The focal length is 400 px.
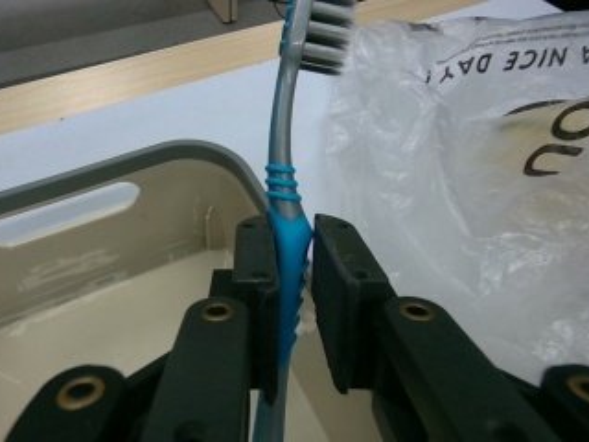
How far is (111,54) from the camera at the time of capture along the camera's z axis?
1.561 metres

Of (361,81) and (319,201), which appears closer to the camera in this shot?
(319,201)

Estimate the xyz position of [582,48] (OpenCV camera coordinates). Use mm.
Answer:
(233, -140, 346)

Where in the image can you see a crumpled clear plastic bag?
(496, 185)

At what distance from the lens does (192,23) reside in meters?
1.748

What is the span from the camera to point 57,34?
160.4 cm

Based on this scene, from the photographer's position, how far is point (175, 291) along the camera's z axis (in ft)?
0.835

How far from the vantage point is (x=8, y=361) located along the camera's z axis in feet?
0.715

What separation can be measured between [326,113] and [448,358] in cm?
34.0

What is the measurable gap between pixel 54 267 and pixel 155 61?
0.293 meters

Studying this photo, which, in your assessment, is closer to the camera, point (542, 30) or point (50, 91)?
point (542, 30)

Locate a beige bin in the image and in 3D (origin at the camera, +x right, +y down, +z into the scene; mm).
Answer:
[100, 166], at (-102, -28, 201)

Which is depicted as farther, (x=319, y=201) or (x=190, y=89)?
(x=190, y=89)

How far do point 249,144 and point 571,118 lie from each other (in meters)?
0.225

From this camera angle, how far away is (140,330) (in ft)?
0.780

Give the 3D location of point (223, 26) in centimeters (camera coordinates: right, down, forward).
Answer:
(-31.7, -86.4, 175.1)

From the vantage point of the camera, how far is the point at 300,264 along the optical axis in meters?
0.089

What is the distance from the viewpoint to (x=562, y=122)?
0.255 metres

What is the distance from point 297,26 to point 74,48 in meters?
1.846
